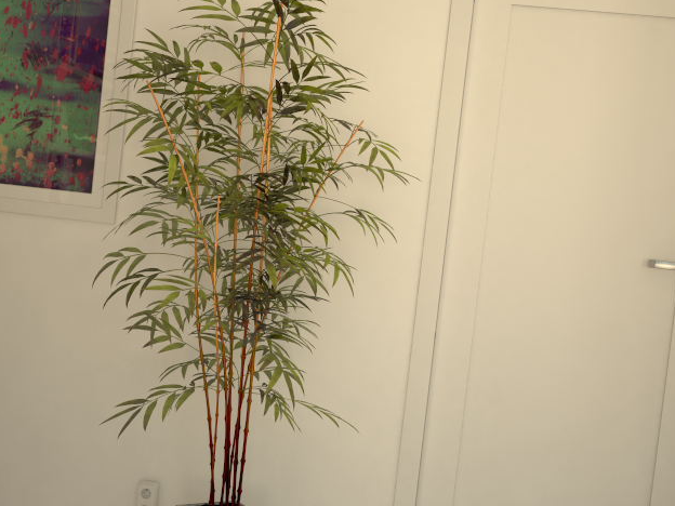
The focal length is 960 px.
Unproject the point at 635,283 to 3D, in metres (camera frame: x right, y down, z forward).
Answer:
(0.90, 0.09, 2.86)

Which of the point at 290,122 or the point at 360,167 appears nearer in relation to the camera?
the point at 360,167

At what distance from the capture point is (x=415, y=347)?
2.93m

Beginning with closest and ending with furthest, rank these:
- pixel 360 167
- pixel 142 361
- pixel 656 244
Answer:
pixel 360 167
pixel 656 244
pixel 142 361

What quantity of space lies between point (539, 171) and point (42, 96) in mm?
1589

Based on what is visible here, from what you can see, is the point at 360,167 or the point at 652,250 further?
the point at 652,250

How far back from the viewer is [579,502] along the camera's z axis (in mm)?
2888

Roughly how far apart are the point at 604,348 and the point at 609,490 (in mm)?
433

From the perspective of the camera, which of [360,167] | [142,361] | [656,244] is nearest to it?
[360,167]

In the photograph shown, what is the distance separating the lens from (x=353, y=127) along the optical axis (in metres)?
2.97

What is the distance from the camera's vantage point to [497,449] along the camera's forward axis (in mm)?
2930

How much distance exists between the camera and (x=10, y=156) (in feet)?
10.3

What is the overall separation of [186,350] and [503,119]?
123cm

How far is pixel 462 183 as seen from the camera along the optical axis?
2.94 metres

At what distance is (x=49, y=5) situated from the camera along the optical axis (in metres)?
3.12

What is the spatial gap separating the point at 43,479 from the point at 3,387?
0.33m

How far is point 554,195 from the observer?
2901 millimetres

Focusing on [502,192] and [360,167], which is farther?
[502,192]

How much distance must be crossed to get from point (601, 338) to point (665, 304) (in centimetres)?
22

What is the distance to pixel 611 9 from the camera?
2.86 meters

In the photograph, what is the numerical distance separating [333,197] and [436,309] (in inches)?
18.5

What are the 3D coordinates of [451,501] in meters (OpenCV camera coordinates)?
(0.35, 0.77, 2.95)

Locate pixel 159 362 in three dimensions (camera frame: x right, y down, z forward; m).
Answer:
(-0.57, 0.35, 3.07)
